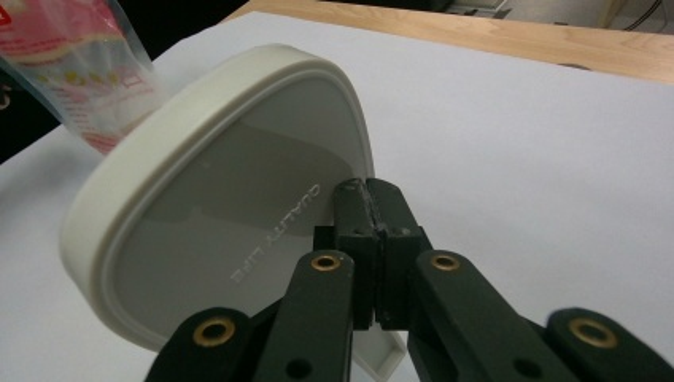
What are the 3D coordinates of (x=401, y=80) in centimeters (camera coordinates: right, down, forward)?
(6.4, -10.8, 34.0)

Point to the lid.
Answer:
(215,198)

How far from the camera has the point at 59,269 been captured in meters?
0.309

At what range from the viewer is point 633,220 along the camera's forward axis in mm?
200

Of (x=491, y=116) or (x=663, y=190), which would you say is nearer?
(x=663, y=190)

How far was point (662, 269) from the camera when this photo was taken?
18.0cm

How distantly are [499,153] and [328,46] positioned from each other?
253mm

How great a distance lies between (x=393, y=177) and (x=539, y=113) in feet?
0.406

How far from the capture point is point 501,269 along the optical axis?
204 millimetres

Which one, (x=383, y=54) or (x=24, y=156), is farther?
(x=24, y=156)

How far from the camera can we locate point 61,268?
310mm

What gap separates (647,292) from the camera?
0.577 feet

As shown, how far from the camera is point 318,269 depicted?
7.0 cm

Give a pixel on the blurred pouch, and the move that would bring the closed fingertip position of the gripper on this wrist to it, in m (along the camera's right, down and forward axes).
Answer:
(78, 54), offset (-0.188, -0.101, 0.126)

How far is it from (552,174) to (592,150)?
1.32 inches

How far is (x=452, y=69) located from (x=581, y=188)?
16.4cm

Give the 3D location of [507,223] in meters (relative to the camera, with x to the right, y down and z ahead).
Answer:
(0.110, 0.021, 0.220)

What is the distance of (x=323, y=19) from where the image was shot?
1.666 feet

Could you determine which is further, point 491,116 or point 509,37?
point 509,37
